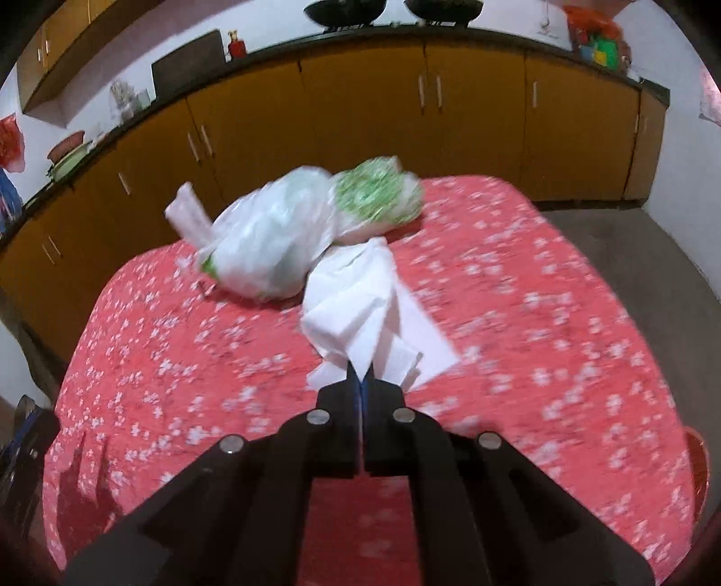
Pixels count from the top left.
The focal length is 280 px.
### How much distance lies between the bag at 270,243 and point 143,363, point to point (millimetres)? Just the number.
151

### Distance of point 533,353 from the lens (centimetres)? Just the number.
13.2

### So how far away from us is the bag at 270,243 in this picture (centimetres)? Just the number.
15.1

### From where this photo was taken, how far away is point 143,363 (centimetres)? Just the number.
16.9

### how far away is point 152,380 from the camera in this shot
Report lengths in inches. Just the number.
6.2

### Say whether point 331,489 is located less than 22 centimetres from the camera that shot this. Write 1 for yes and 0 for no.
1

